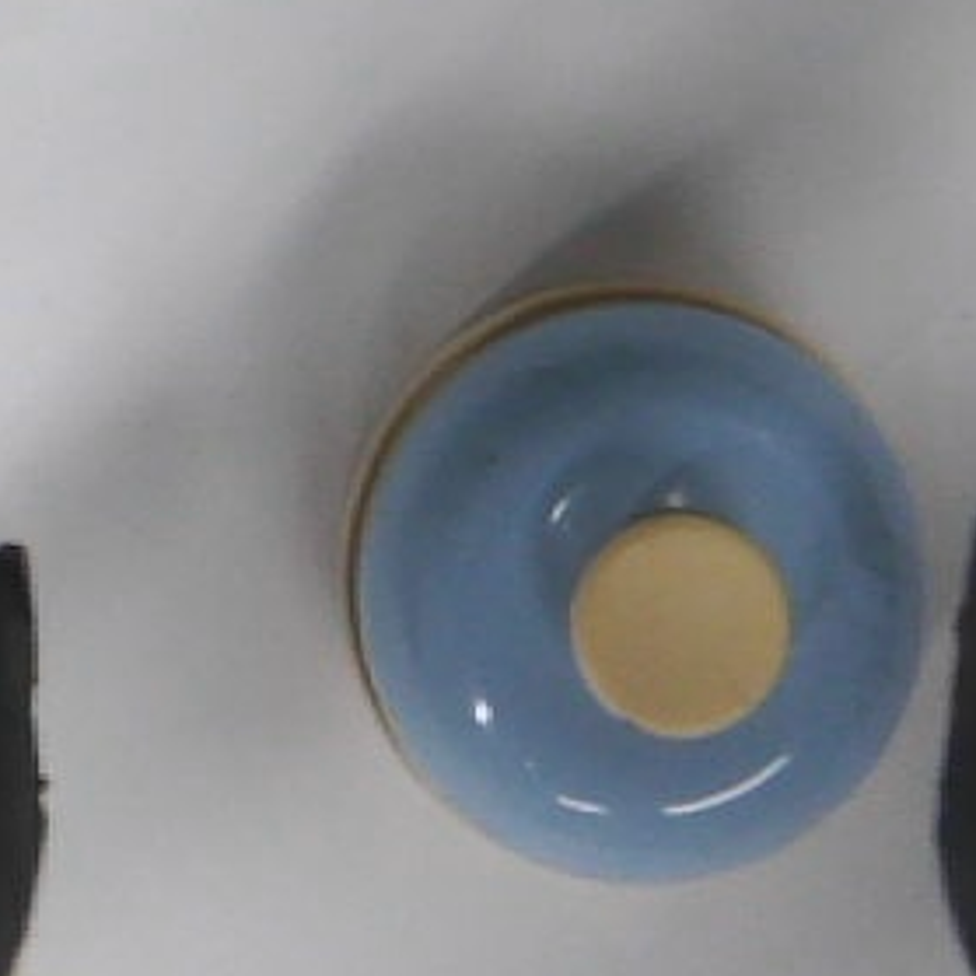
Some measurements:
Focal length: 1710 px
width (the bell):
0.056m
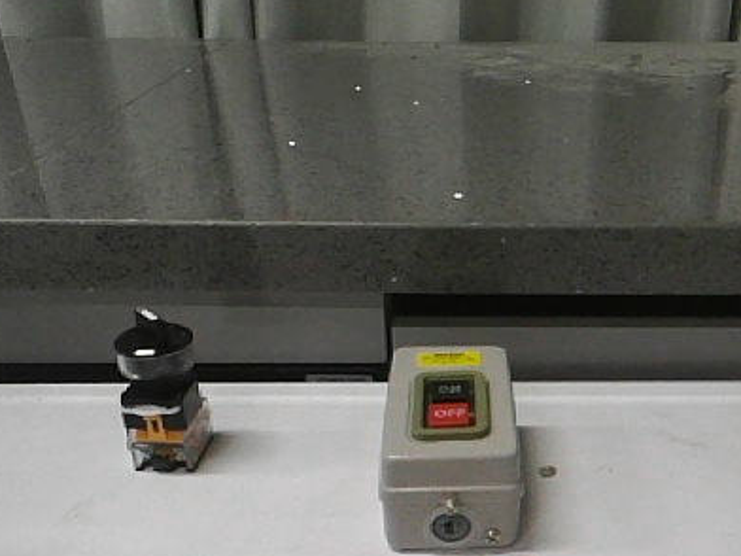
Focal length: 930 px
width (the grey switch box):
0.057m
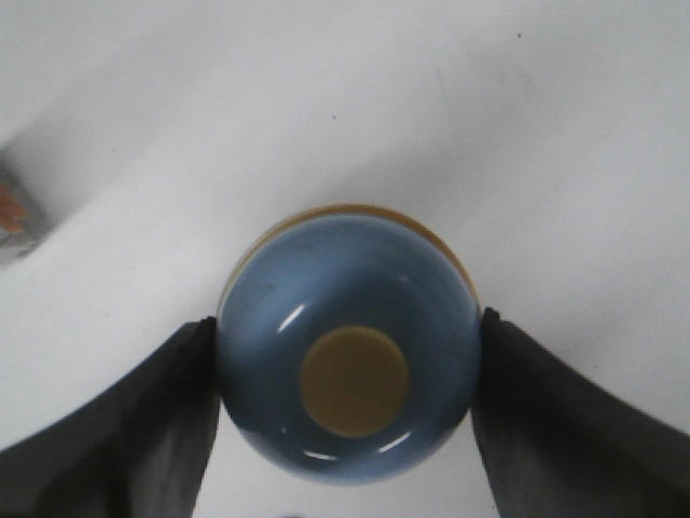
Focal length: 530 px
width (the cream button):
0.019m
